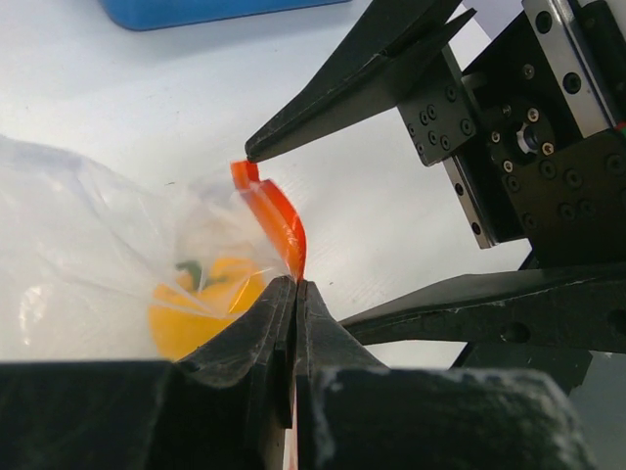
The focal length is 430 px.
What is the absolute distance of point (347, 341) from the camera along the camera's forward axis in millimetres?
91

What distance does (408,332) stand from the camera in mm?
163

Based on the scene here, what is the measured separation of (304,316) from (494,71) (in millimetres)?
118

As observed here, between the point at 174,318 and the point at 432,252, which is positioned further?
the point at 432,252

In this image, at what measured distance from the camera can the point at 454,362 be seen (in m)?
0.428

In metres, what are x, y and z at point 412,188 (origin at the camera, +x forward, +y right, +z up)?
(0.489, 0.114, 0.053)

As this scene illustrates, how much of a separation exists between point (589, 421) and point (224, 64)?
22.21 inches

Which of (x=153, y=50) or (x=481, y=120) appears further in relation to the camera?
(x=153, y=50)

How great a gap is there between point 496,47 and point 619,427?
0.544 meters

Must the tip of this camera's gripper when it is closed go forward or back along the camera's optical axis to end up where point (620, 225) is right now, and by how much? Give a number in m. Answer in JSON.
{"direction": "back", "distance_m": 0.028}

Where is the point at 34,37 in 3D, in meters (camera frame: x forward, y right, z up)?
(0.361, -0.239, 0.169)

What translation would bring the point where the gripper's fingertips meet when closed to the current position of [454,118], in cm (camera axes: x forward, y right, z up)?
(2.2, 6.2, 6.5)

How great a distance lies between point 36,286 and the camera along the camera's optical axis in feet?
0.981

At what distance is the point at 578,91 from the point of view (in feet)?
0.405

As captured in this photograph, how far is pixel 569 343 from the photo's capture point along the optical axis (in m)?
0.129

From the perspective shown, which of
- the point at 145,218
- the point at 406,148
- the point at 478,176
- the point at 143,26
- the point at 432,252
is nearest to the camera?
the point at 478,176

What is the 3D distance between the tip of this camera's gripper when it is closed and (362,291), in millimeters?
269

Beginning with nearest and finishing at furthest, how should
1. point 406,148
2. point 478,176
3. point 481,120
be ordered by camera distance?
point 481,120 → point 478,176 → point 406,148

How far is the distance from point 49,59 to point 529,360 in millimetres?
560

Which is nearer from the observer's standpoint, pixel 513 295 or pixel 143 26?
pixel 513 295

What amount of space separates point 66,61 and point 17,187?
0.413 feet

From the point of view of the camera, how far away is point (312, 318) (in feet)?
0.344

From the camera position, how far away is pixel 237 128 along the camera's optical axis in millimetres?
416

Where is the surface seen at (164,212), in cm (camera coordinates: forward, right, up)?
(35.5, -12.4, 1.8)

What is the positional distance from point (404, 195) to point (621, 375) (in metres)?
0.368

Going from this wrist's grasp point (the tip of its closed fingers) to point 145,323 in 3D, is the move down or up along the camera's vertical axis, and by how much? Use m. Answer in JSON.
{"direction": "down", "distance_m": 0.049}

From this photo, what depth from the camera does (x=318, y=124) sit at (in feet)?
0.599
